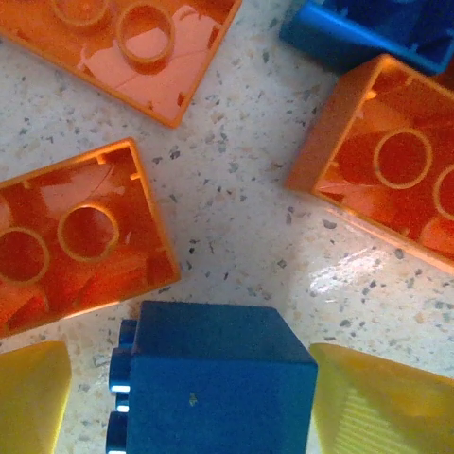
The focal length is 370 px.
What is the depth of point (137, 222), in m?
0.097
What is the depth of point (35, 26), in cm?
8.3
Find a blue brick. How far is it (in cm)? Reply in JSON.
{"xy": [210, 370], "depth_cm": 7.4}
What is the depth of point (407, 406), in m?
0.069
